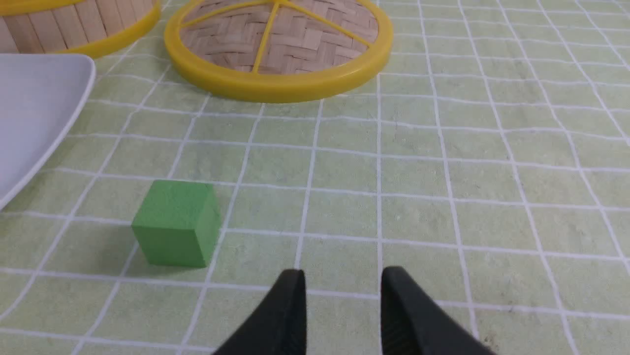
- which nearer pixel column 197, row 214 vs pixel column 462, row 97: Pixel column 197, row 214
- pixel column 35, row 263 vs pixel column 112, row 161 farther: Pixel column 112, row 161
- pixel column 126, row 319 camera distance: 23.2cm
- distance camera to pixel column 131, row 17: 43.5cm
- direct distance pixel column 131, row 17–pixel column 35, row 263: 27.5cm
